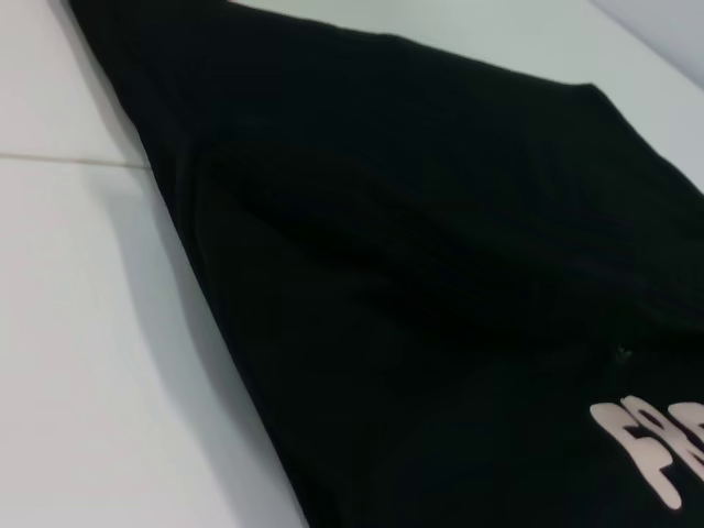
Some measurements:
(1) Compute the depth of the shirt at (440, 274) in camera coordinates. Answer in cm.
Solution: approx. 29.3 centimeters
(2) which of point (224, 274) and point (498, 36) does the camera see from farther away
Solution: point (498, 36)
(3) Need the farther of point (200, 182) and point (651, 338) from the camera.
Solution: point (651, 338)
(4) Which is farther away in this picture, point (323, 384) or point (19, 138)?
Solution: point (19, 138)
